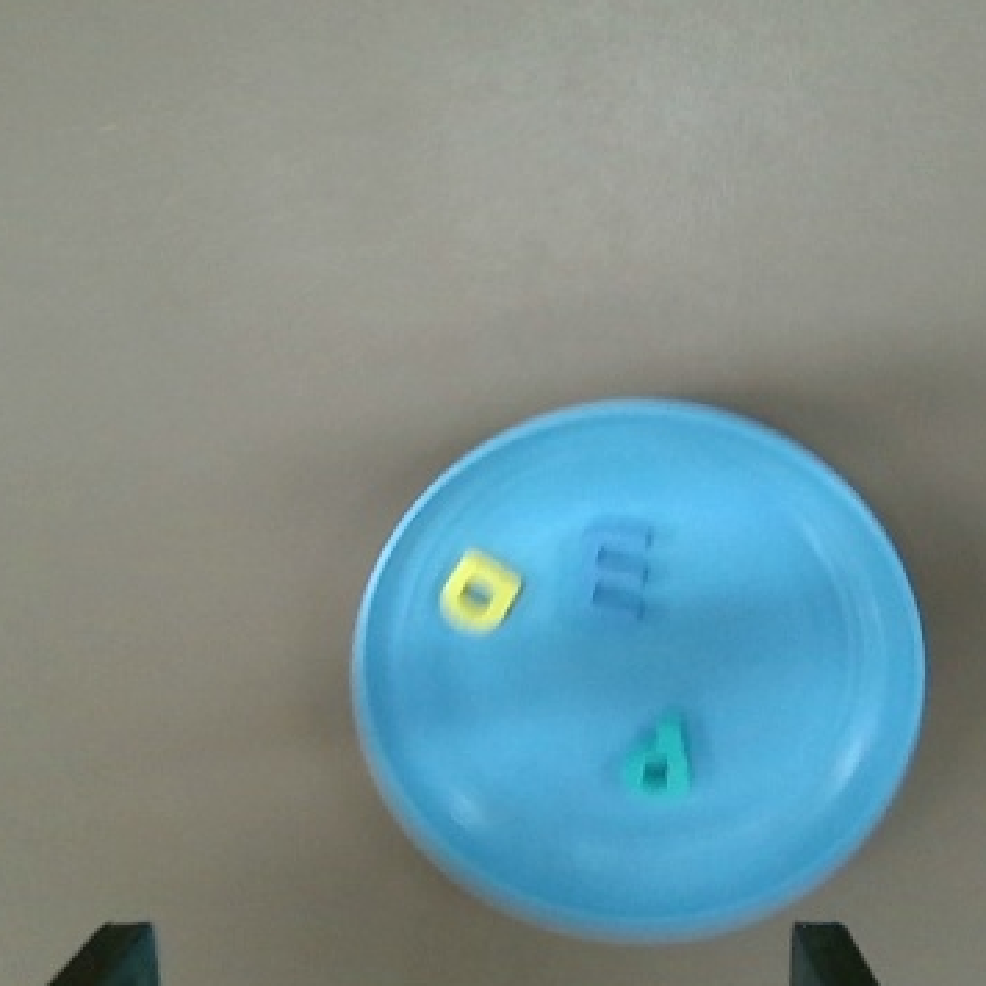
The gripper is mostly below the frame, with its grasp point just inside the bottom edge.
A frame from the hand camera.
<question>How far off are the gripper fingertips from the blue plate @ <638, 646>? Give it in metres. Answer in JSON.</question>
<answer>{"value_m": 0.232}</answer>
